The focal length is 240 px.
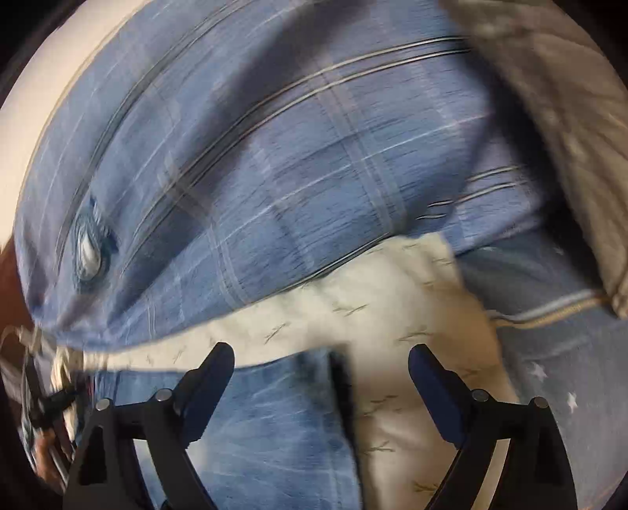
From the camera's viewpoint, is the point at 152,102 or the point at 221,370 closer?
the point at 221,370

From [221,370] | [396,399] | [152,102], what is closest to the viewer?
[221,370]

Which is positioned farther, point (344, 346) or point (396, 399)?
point (344, 346)

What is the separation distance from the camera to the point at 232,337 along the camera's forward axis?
222mm

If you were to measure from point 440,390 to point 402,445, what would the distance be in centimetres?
7.8

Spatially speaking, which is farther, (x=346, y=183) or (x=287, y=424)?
(x=346, y=183)

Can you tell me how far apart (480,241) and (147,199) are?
0.356 m

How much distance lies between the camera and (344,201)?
195mm

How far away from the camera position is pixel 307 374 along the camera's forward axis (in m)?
0.159

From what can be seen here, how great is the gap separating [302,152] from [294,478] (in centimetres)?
25.0

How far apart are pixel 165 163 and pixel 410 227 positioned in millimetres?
246

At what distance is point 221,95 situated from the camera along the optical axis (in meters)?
0.150

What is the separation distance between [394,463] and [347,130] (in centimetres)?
24.9

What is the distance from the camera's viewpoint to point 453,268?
0.522ft

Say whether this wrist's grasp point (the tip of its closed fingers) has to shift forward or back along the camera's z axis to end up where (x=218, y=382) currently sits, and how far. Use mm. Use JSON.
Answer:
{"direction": "back", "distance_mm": 33}

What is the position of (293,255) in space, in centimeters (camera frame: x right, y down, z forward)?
(-2.2, -1.8, 21.6)

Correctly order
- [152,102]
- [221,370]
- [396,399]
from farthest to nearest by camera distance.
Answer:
[152,102] → [396,399] → [221,370]

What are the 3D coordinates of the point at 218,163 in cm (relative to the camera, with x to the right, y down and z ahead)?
(-9.0, -10.0, 18.7)

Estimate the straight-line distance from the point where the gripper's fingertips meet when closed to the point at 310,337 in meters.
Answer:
0.060

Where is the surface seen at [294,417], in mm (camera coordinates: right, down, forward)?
(-16, 100, 149)

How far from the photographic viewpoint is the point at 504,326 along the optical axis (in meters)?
0.143

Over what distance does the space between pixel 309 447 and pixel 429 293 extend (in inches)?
5.31

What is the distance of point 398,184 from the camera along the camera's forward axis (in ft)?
0.602

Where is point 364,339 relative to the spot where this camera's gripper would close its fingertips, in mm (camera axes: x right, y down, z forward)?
(32, 9, 37)

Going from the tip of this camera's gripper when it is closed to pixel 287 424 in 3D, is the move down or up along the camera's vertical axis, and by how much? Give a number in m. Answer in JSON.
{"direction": "down", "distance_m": 0.071}

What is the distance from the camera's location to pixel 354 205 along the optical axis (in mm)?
195

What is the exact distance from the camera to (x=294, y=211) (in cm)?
20.4
